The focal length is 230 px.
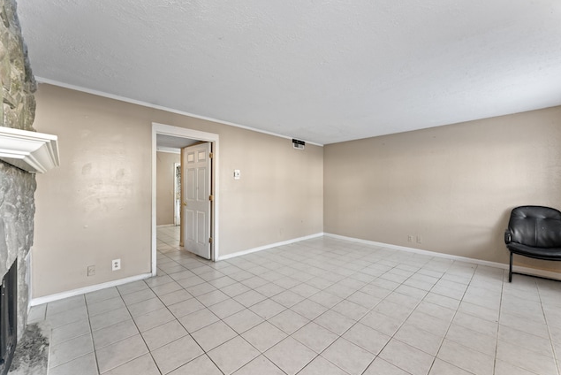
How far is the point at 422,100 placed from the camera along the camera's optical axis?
300 cm

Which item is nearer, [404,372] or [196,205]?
[404,372]

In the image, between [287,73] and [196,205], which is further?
[196,205]

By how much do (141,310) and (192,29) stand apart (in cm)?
263

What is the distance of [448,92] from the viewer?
2744 mm

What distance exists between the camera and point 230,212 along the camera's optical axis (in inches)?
162

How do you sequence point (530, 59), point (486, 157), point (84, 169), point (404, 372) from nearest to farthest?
point (404, 372)
point (530, 59)
point (84, 169)
point (486, 157)

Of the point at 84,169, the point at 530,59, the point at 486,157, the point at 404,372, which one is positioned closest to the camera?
the point at 404,372

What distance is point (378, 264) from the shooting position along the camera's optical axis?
12.6 feet

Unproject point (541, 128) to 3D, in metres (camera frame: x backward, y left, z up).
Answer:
(-3.32, -3.79, 0.85)

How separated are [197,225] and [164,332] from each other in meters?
2.40

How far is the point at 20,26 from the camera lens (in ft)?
5.37

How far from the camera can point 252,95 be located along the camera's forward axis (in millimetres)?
2861

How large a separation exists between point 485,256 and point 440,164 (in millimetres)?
1687

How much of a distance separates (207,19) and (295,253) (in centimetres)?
382

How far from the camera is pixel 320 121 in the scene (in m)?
3.95

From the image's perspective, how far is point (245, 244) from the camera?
4.34 meters

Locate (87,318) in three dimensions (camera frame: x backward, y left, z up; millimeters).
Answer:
(-2176, 1850, -1260)

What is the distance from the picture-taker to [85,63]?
7.00 ft

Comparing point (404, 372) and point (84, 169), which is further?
point (84, 169)

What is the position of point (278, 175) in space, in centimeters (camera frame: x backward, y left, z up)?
(-496, 4, 26)

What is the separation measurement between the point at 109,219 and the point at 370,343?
10.4 ft

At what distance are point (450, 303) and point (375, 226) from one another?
2510mm
